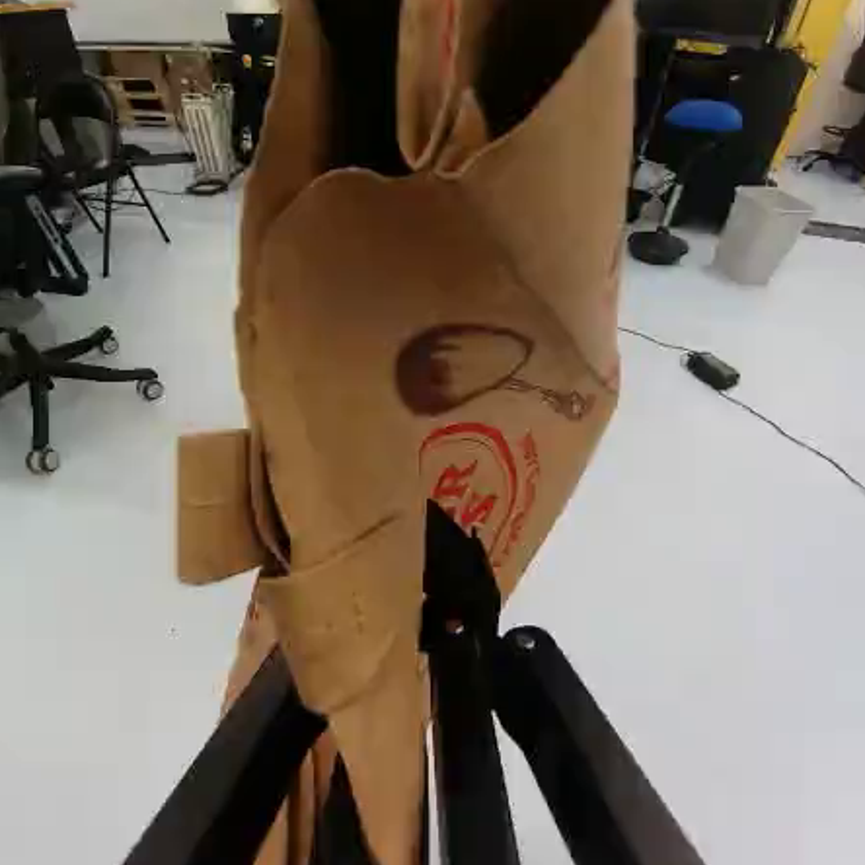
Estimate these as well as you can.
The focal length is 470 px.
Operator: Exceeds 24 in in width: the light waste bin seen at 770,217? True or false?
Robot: false
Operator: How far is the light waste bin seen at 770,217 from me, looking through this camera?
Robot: about 218.4 cm
